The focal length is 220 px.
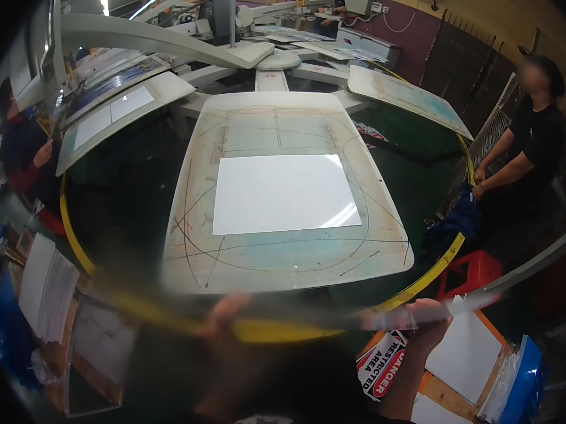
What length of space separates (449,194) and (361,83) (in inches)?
50.10

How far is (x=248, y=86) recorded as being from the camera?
136.6 centimetres

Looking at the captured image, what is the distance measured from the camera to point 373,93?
980 mm

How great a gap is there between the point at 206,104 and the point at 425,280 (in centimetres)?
107.2

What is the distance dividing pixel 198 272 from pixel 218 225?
0.119m

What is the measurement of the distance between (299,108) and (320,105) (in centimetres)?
9.9

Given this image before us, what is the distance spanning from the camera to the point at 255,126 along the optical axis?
71.1 centimetres

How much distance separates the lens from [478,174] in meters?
0.874

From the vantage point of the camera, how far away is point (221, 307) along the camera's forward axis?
0.909 feet

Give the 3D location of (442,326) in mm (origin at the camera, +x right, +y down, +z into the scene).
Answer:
(256, 186, 244)

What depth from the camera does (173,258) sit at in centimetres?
43.1

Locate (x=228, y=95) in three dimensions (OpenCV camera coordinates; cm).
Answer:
(-24.6, -51.0, 83.8)

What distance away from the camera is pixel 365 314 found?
0.546 metres

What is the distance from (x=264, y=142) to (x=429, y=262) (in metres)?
0.999

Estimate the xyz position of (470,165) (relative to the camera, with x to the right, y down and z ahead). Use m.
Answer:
(1.203, -0.313, 0.989)

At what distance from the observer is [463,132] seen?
91.1cm

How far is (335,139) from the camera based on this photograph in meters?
0.695
